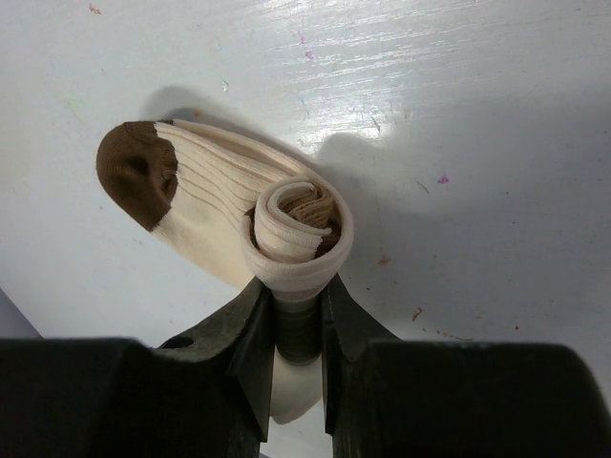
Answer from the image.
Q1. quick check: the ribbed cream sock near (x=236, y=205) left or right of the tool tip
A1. left

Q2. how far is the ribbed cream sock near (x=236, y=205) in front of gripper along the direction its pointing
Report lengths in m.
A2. 0.02 meters

